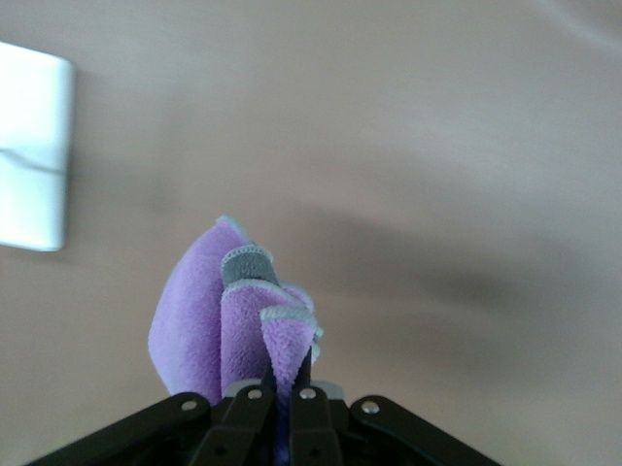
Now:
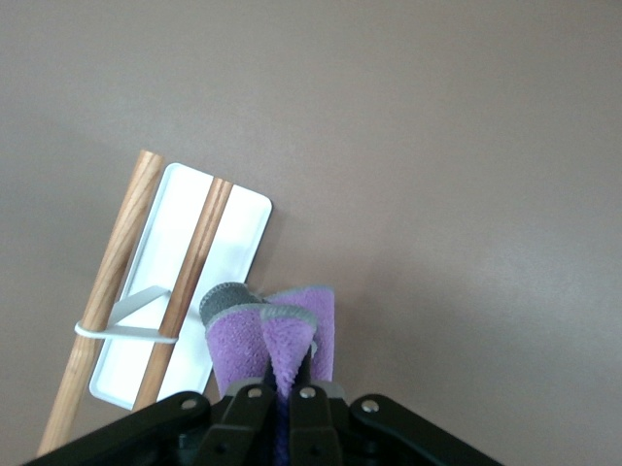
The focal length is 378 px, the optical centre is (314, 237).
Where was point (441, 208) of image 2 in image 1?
[203, 48]
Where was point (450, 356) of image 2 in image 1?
[235, 170]
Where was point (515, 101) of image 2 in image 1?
out of view
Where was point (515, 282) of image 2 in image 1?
[275, 105]
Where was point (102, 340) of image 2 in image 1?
out of view
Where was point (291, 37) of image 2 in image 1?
out of view
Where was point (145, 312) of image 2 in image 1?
out of view
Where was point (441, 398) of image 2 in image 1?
[235, 202]
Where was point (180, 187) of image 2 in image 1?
out of view
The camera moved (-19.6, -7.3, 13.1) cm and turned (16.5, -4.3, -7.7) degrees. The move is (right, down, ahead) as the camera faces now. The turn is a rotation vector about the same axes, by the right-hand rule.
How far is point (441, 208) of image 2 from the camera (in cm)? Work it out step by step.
In image 1: (203, 48)
Lens distortion: small
Without the rotation = (203, 48) rotated by (-16.5, 4.3, 7.7) degrees = (259, 162)
Parallax in x = 259 − 441 = -182 px
Pixels from centre = 259 − 314 = -55 px
Depth = (focal length × move right − pixels from centre × move ahead) ÷ parallax = (378 × (-19.6) − (-55) × 13.1) ÷ (-182) = (-7408.8 − (-720.5)) ÷ (-182) = -6688.3 ÷ (-182) = 36.7 cm
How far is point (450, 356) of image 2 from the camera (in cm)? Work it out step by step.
In image 1: (235, 170)
Lens distortion: small
Without the rotation = (235, 170) rotated by (-16.5, 4.3, 7.7) degrees = (267, 272)
Parallax in x = 267 − 450 = -183 px
Pixels from centre = 267 − 314 = -47 px
Depth = (focal length × move right − pixels from centre × move ahead) ÷ parallax = (378 × (-19.6) − (-47) × 13.1) ÷ (-183) = (-7408.8 − (-615.7)) ÷ (-183) = -6793.1 ÷ (-183) = 37.1 cm
